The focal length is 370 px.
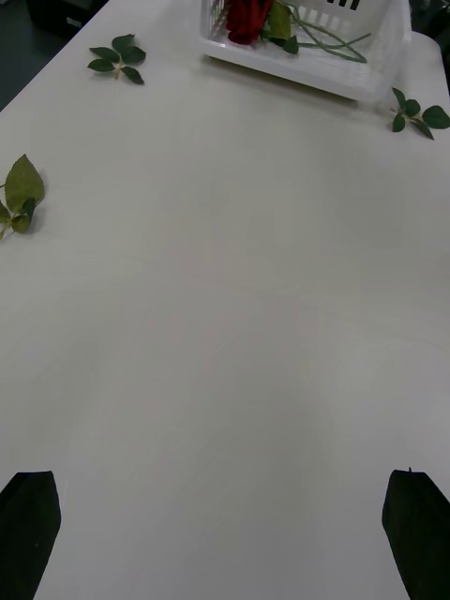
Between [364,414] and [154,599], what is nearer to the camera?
[154,599]

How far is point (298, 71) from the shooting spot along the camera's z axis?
63.7cm

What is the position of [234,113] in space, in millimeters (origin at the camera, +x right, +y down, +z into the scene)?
(20, -309, 605)

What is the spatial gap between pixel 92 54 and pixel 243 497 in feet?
2.33

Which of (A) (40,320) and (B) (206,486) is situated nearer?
(B) (206,486)

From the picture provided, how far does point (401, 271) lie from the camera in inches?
19.32

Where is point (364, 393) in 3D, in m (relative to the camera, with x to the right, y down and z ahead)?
(0.152, 0.100, 0.394)

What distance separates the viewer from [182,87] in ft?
2.03

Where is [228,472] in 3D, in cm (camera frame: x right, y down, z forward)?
(0.5, 15.7, 33.3)

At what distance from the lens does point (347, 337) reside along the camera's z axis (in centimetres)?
42.5

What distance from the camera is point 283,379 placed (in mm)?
387

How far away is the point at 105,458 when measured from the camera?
323 mm

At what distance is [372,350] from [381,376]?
3.1cm

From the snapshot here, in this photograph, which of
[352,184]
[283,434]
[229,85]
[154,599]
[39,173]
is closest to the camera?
[154,599]

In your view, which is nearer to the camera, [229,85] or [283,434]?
[283,434]

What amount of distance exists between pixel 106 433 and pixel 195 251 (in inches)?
8.97

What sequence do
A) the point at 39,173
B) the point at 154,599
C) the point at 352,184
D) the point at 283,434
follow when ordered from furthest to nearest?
the point at 352,184, the point at 39,173, the point at 283,434, the point at 154,599

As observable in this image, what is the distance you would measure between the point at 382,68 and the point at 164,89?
0.39 m

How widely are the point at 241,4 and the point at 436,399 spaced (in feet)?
2.39

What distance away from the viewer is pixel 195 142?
1.812ft

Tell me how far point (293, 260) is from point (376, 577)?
1.091ft

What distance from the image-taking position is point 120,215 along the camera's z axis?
1.511 feet

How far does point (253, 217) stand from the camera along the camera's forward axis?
0.49m
